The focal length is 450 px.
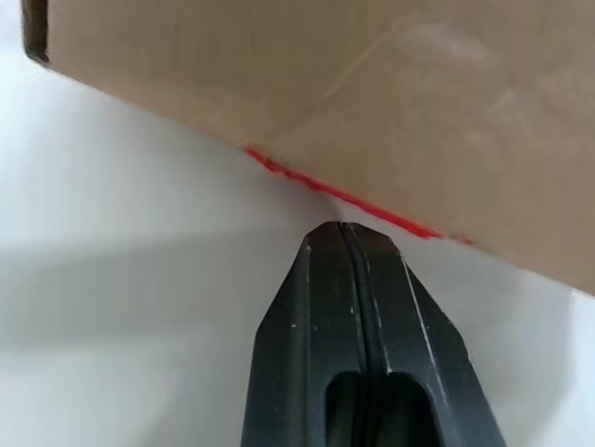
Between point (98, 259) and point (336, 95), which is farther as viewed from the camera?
point (98, 259)

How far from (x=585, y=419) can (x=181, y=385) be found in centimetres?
10.1

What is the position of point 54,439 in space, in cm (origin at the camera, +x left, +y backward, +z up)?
(3.9, -7.3, -3.5)

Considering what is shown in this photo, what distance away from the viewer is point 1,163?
8.6cm

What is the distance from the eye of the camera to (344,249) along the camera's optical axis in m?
0.071

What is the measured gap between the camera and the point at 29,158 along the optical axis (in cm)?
8.8

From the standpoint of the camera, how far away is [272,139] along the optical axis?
0.071 meters

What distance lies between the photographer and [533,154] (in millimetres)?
62

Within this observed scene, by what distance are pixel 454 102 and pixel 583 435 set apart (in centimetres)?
9.9

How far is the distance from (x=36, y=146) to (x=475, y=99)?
0.082 m

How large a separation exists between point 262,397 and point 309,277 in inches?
0.76

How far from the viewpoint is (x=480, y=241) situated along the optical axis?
0.074 metres

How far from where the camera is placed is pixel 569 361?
0.382ft

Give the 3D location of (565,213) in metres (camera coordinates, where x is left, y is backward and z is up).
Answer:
(-0.041, -0.067, 0.002)

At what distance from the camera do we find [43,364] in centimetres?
7.6

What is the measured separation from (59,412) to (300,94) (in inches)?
2.53

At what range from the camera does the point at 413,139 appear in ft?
0.211

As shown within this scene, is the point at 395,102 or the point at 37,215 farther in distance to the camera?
the point at 37,215

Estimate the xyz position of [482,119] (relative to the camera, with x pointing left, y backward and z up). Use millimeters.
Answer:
(-26, -60, 14)

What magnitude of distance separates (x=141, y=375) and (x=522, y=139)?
0.238 ft

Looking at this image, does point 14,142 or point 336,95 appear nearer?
point 336,95
